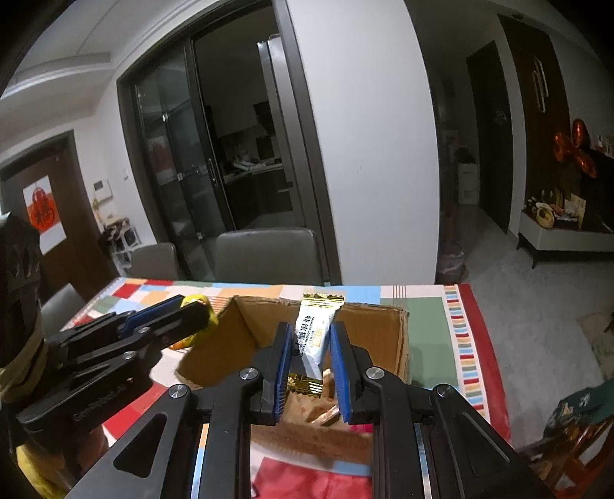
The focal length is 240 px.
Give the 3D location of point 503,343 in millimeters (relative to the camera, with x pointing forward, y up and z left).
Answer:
(968, -452, -1108)

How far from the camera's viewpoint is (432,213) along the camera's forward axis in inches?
44.17

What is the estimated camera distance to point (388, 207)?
117.6cm

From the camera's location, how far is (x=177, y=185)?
1572 mm

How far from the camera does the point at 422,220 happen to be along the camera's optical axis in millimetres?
1159

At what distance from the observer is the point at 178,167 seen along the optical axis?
1484 mm

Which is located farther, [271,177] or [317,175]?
[271,177]

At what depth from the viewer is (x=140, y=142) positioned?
1398 millimetres

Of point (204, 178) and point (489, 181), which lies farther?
point (489, 181)

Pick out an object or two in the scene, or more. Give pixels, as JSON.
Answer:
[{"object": "box", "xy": [399, 345]}, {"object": "yellow pouch", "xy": [210, 322]}]

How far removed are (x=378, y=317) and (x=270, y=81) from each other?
1.55m

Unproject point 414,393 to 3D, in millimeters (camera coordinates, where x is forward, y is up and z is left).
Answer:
(68, -45, -36)

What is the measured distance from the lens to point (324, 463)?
0.22 m

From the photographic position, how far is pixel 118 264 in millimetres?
1803

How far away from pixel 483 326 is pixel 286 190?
3.25 m

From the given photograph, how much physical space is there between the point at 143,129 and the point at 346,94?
1626 millimetres

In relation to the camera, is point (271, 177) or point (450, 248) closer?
point (450, 248)

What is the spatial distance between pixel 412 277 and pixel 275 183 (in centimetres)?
256.4
